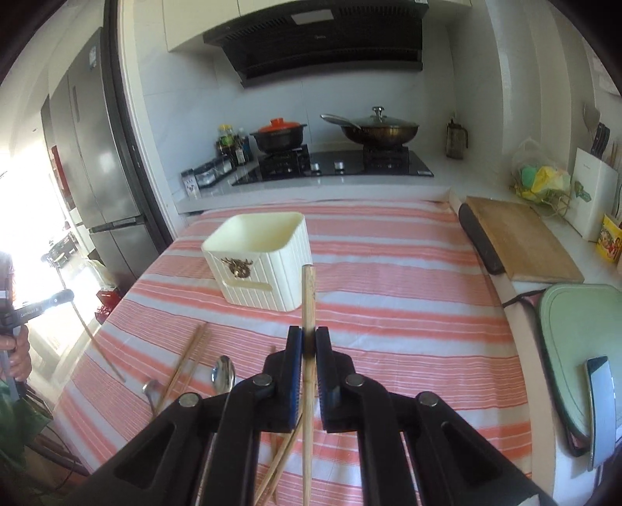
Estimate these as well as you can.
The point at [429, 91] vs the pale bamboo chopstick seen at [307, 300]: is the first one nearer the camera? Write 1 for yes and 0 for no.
0
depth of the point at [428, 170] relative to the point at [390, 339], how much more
The gap is 39.0 cm.
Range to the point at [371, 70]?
82.3 cm, roughly.
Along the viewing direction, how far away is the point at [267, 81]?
Approximately 90.7 cm.
